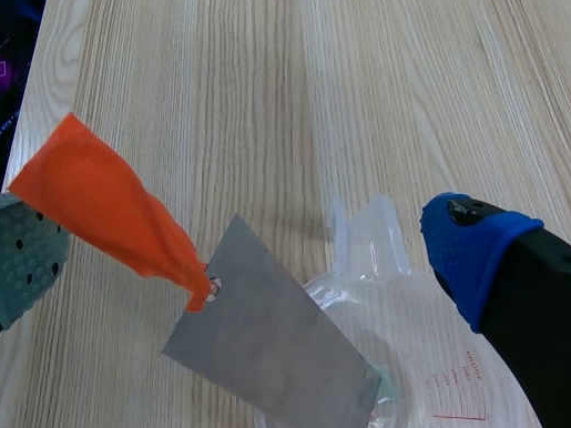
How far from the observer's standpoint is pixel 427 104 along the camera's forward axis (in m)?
0.308

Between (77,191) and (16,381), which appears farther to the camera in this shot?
(16,381)

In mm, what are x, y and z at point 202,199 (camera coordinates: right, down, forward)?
(-53, -10, 277)

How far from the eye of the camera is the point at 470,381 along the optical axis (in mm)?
237

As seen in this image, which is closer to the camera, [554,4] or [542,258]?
[542,258]

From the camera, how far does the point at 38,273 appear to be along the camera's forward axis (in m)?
0.101

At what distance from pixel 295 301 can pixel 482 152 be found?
0.656ft

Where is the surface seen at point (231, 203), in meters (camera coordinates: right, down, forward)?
(-0.034, -0.007, 0.276)

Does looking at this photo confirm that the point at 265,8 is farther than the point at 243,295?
Yes

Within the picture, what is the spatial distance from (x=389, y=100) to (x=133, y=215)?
25.6 cm

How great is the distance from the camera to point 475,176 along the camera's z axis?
286 millimetres

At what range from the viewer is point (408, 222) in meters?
0.273

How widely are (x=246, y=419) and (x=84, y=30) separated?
300 mm

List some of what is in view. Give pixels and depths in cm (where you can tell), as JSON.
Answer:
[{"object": "measuring cup", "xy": [456, 405], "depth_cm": 23.3}, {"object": "metal strip", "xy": [275, 360]}, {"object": "orange tag", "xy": [109, 212], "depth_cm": 8.8}]

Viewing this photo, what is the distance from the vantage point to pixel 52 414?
0.228m

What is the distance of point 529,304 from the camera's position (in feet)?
0.261

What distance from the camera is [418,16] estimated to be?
0.341 metres

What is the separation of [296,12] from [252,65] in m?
0.065
